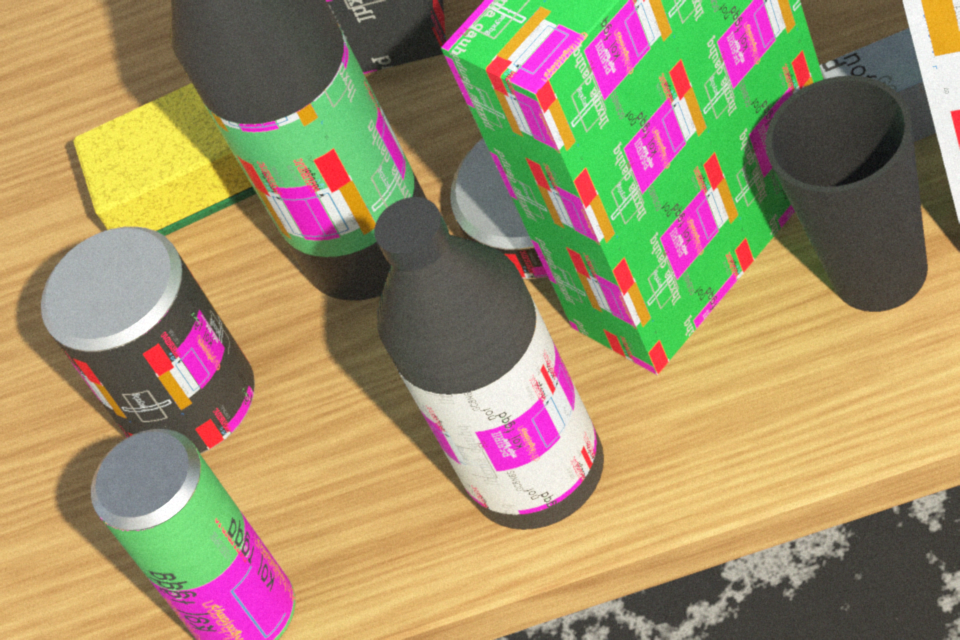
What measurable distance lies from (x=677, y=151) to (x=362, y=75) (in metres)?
0.173

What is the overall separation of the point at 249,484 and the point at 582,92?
12.01 inches

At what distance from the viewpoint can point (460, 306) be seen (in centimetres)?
117.7

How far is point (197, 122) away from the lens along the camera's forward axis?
146.2 cm

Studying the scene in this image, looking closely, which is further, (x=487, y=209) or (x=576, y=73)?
(x=487, y=209)

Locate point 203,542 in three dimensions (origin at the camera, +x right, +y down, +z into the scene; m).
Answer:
(-0.125, 0.101, 1.225)

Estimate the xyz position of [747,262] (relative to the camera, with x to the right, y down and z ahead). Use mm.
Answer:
(133, -29, 1346)

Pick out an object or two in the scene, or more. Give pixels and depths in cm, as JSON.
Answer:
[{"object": "sponge", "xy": [161, 165], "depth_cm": 145.1}, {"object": "can", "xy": [147, 337], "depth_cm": 130.3}]

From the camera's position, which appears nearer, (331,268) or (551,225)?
(551,225)

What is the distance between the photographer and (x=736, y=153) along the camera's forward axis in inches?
50.99

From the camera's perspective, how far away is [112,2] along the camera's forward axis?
5.232ft

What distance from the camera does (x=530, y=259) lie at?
4.481ft

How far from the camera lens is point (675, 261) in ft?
4.250

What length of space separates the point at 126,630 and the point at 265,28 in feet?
1.013

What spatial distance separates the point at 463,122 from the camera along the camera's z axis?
4.790 ft

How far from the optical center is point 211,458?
4.528ft

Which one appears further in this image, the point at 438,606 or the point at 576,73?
the point at 438,606

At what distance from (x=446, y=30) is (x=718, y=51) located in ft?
0.949
